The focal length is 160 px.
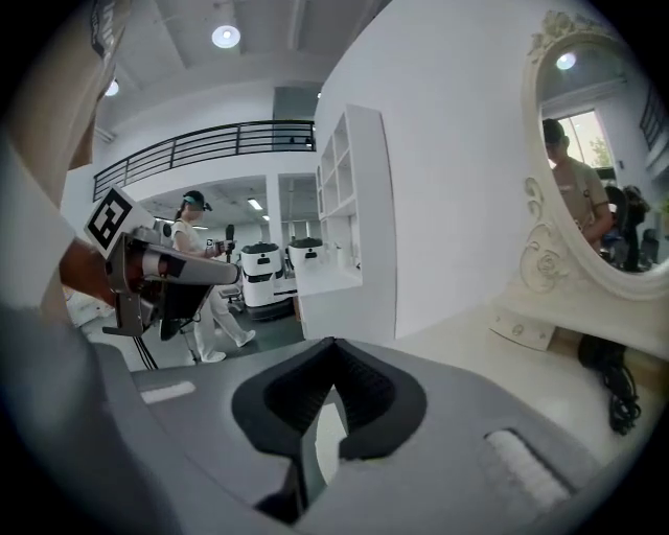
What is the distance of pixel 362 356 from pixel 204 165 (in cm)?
365.4

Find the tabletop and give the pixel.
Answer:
[523, 365]

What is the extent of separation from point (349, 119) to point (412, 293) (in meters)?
1.090

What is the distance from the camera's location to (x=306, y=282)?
106.3 cm

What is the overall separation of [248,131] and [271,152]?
77.2cm

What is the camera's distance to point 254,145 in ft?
8.016

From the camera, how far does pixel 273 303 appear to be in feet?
6.721

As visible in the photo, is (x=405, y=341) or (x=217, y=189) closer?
(x=405, y=341)

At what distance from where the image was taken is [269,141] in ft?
8.352

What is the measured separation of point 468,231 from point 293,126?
3738mm

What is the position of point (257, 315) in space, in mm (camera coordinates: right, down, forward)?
(-1030, 722, 1945)

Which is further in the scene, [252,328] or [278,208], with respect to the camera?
[278,208]

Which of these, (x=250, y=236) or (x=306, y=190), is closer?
(x=306, y=190)

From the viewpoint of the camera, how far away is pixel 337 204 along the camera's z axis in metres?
1.400

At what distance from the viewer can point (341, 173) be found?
102.9cm

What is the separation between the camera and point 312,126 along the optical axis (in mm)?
2706

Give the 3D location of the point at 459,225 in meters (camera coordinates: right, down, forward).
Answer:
(0.487, -0.142, 0.513)

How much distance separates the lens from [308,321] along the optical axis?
2.676 feet
